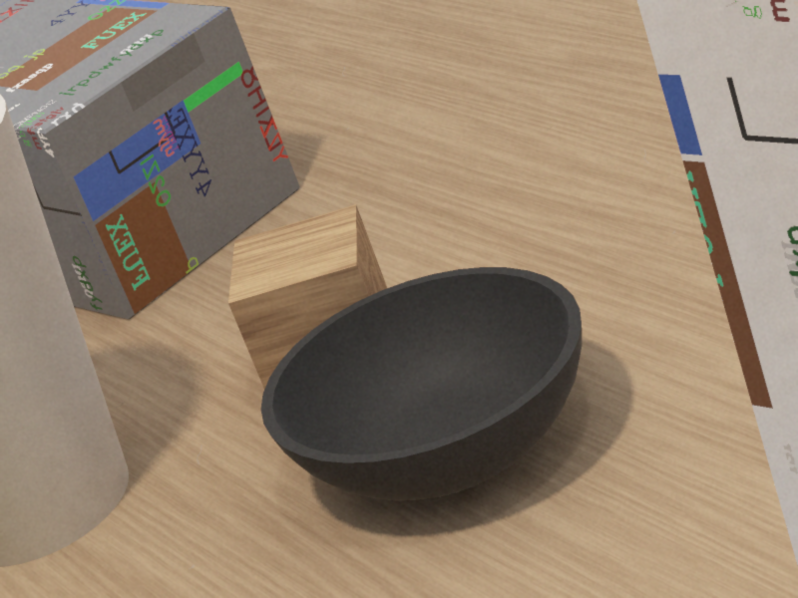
The distance from the camera to the spot at pixel [174, 125] is 0.629 metres.
Checking the spot at pixel [221, 117] against the bowl at [428, 383], the one with less depth is the bowl at [428, 383].
The spot at pixel [506, 456] lies at roughly 0.477 metres from the camera.
Relative to the camera, the spot at pixel [169, 97] is deeper than the spot at pixel [317, 419] by 0.109 metres.
Seen from the camera, the spot at pixel [334, 406] lies at a depth of 0.524 metres.
Relative to the camera, the spot at pixel [664, 244] sits at a depth of 0.565 metres.
Measured in 3D, the distance from the bowl at [428, 383] to the spot at pixel [317, 419] is 0.032 metres.
